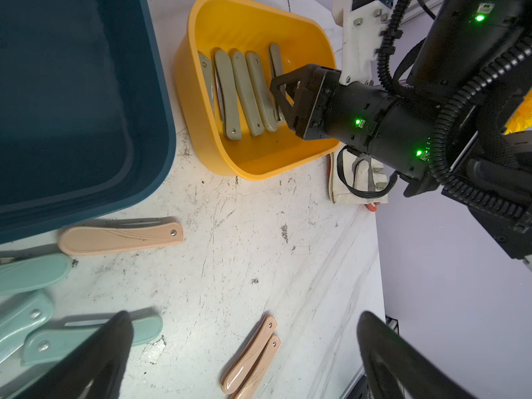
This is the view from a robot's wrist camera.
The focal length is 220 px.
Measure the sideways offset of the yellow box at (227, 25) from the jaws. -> left 0.022 m
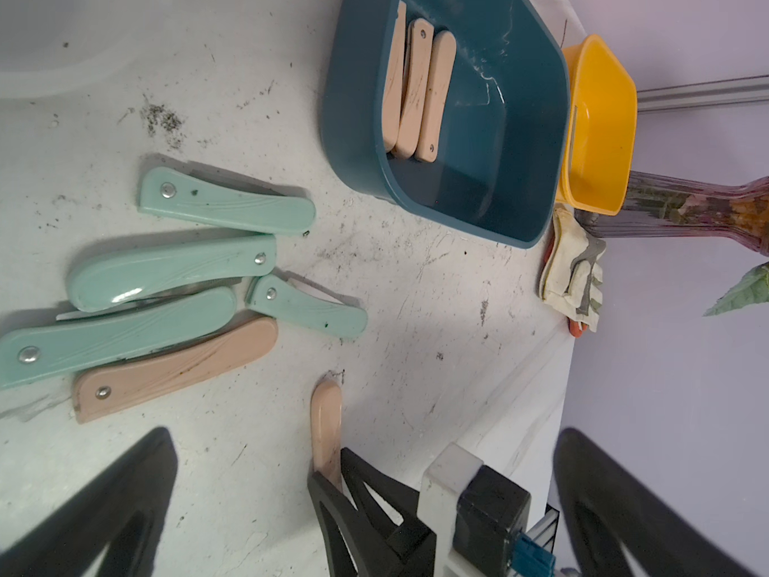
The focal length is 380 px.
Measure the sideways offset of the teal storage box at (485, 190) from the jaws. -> right 0.117 m
